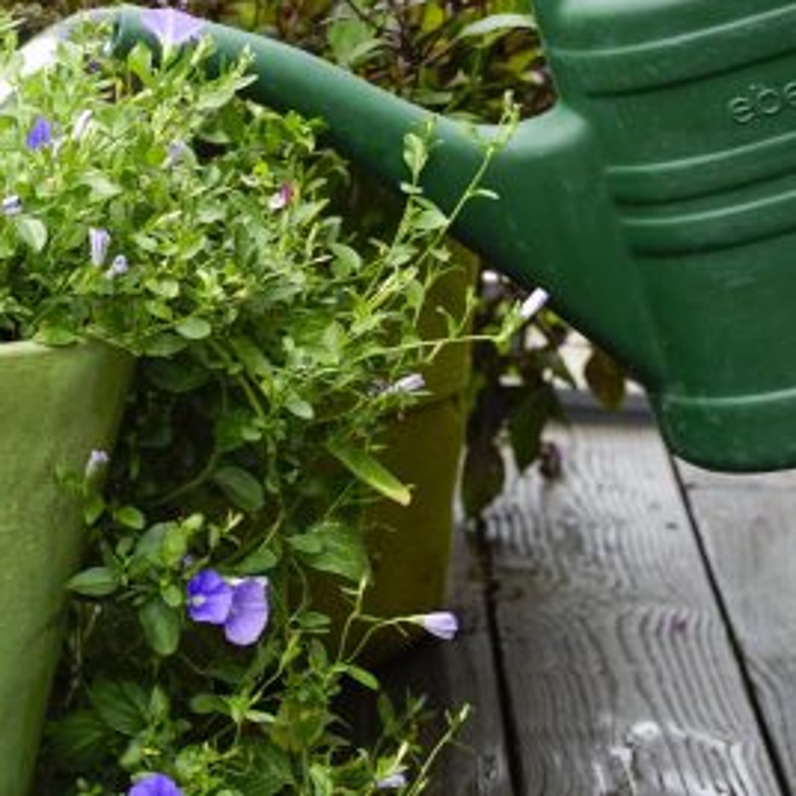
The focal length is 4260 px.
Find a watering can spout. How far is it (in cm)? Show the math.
Position in the image: (458, 170)
Edges: (114, 10), (654, 337)
Apparent size = sqrt((654 - 114)**2 + (337 - 10)**2) = 631 px
Real size ~ 35.5 cm
Distance from the camera = focal length * real size / apparent size = 4260 * 35.5 / 631 = 239.7 cm
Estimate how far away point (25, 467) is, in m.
2.225
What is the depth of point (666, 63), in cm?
231.2
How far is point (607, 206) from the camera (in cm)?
236.6
